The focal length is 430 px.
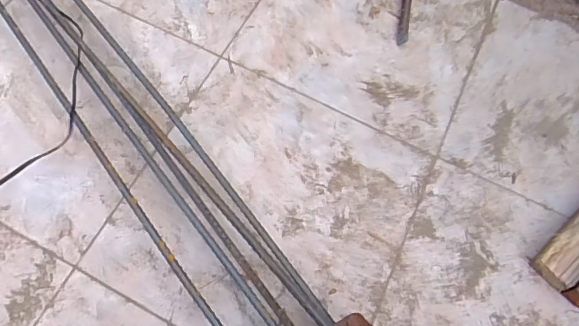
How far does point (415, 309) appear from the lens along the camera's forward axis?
0.61 meters

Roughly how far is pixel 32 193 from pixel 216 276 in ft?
1.00

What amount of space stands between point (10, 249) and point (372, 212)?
0.53 metres

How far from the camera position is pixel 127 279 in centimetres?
60.7

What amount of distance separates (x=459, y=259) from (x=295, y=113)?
1.088ft

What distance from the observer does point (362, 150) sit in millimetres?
686

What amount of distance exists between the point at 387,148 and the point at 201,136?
11.69 inches

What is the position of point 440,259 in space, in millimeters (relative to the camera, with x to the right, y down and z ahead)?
(217, 137, 631)

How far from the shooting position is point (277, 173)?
67.0cm

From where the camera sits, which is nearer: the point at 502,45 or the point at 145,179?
the point at 145,179

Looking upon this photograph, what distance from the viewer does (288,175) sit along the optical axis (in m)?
0.67

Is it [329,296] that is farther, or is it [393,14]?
[393,14]

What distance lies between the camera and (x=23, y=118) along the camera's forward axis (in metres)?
0.69

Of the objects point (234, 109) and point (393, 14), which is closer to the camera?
point (234, 109)

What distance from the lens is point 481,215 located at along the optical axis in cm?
66.0

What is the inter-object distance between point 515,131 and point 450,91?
0.12m

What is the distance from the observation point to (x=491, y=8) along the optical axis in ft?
2.66

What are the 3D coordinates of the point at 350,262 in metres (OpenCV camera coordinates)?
(0.088, 0.141, 0.629)

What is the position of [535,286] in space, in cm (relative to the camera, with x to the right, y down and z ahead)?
(34.8, 17.3, 62.6)

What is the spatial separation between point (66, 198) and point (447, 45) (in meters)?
0.69

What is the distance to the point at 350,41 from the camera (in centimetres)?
76.7
